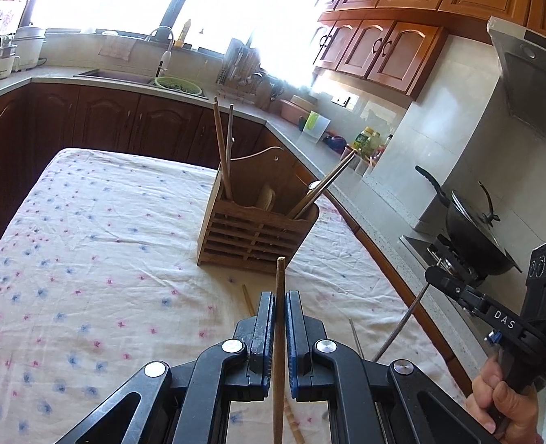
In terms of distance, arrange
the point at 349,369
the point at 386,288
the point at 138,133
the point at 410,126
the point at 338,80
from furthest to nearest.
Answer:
the point at 338,80 → the point at 138,133 → the point at 410,126 → the point at 386,288 → the point at 349,369

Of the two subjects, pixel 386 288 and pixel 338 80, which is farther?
pixel 338 80

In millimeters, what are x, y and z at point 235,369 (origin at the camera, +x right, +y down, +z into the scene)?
(-12, 44, 66)

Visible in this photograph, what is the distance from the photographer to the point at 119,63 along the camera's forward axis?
1.220m

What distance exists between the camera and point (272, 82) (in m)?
1.603

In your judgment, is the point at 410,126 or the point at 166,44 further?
the point at 166,44

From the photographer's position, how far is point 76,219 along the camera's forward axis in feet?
1.014

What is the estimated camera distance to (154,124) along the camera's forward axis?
1163 millimetres

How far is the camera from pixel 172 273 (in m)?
0.324

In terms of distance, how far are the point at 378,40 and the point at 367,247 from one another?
1122 mm

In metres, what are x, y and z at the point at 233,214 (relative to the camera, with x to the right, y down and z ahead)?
(-0.052, -0.010, 0.327)

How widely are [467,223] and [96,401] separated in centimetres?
84.2

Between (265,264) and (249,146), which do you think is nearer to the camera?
(265,264)

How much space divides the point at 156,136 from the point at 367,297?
1266mm

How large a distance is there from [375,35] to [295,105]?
791mm

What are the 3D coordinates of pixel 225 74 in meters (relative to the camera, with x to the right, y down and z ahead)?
(-0.311, -0.972, 1.432)

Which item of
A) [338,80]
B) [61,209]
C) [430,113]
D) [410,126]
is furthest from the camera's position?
[338,80]

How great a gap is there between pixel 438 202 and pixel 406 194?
0.147 metres

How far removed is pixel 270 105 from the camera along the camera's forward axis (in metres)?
1.692

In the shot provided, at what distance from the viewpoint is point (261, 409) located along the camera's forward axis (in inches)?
8.58

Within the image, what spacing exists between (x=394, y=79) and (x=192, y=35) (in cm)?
139.6

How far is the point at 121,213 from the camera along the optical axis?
1.216 ft

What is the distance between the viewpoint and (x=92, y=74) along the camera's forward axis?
1.025 metres
